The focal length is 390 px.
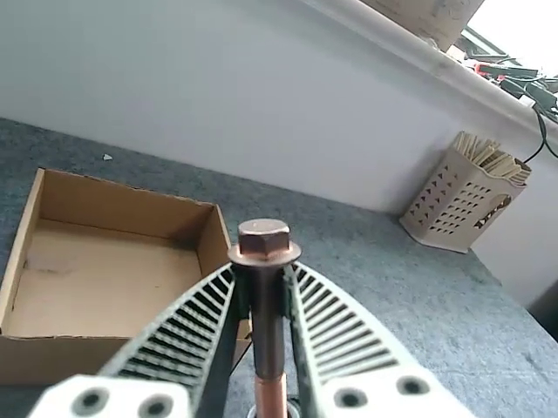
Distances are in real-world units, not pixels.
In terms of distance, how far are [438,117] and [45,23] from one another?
509mm

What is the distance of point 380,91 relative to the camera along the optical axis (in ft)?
1.737

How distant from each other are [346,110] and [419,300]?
26.7 centimetres

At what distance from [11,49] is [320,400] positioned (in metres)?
0.451

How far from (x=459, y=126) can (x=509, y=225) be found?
30.4cm

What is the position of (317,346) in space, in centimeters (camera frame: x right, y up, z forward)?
(0.9, -3.1, 8.9)

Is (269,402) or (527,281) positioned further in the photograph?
(527,281)

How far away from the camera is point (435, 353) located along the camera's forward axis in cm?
42.8

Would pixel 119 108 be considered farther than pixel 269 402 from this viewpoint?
Yes

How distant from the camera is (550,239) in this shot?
0.871m

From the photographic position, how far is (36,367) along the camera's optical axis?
22.1cm

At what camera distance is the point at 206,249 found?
0.370m

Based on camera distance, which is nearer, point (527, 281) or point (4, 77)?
point (4, 77)

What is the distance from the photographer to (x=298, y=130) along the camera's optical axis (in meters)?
0.531

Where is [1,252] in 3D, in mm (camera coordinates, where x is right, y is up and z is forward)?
(-204, -31, 289)

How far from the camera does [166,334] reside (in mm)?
95

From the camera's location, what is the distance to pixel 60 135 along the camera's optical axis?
0.432m

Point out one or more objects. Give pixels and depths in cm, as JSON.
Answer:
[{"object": "copper bolt", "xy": [266, 305], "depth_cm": 12.1}]
